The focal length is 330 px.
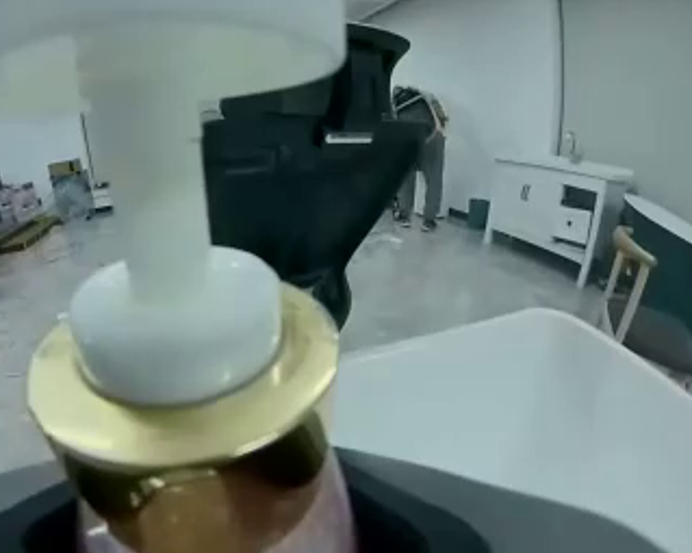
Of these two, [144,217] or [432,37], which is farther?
[432,37]

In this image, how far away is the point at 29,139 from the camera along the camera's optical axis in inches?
124.83

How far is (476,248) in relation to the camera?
2.85m

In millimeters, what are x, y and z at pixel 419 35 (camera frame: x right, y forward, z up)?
(1052, 3622, 2797)

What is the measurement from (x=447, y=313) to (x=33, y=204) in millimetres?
5436

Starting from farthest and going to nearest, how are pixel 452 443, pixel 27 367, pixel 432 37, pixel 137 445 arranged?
pixel 432 37, pixel 27 367, pixel 452 443, pixel 137 445

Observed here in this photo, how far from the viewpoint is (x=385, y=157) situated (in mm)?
599

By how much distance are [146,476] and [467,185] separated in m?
3.95

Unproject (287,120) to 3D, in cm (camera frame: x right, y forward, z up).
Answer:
(-7.3, 44.9, 22.6)

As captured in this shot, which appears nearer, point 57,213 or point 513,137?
point 513,137

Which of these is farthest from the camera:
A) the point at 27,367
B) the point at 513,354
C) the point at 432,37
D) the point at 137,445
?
the point at 432,37

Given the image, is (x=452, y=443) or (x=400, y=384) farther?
(x=400, y=384)

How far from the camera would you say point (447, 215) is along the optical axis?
378.8cm

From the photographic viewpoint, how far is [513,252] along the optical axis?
2.79 meters

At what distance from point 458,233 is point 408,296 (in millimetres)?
1463

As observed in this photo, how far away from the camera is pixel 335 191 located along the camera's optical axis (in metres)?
0.59

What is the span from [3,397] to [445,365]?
5.314 feet

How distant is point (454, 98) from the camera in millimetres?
3488

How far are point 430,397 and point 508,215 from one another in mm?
2652

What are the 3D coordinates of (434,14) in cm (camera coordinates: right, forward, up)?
(120.2, 334.1, 288.1)

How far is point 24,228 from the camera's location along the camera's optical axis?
286.7cm

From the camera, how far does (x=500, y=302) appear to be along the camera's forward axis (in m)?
1.99

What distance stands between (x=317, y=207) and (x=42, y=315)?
1.98 meters
